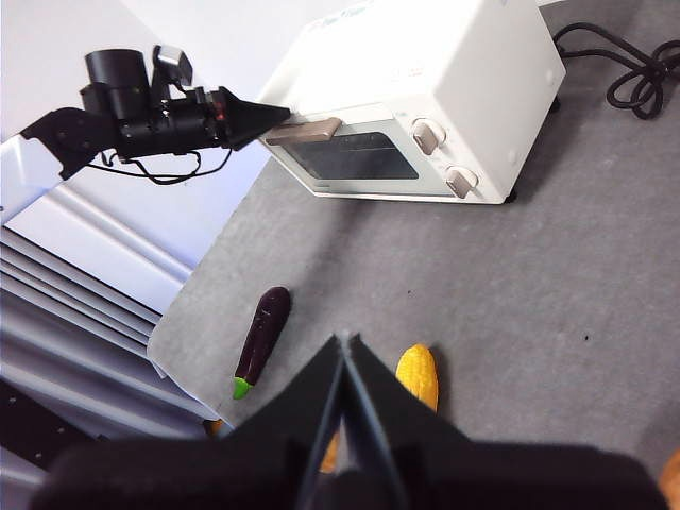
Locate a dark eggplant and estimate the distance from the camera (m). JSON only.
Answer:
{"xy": [260, 335], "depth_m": 0.674}

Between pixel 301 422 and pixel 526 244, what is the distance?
1.621 ft

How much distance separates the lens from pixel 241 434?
79 millimetres

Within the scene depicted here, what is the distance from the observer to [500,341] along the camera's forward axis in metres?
0.49

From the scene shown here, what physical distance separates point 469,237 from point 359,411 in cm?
51.2

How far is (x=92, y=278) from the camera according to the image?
147.0 centimetres

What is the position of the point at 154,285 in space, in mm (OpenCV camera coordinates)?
(-636, 104, 1578)

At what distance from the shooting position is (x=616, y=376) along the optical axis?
0.41 m

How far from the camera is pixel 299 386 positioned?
0.10 meters

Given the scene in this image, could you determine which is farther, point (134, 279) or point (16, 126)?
point (134, 279)

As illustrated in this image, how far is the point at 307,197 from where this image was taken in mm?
869

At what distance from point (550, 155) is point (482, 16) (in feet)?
0.65

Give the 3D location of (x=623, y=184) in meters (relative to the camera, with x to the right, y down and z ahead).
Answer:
(0.286, -0.072, 0.501)

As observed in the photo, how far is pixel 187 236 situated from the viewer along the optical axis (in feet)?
5.29

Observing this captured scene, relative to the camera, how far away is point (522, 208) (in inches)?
22.17

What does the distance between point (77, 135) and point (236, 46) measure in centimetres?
80.5

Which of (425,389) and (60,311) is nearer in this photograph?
(425,389)

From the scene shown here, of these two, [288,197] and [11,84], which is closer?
[288,197]
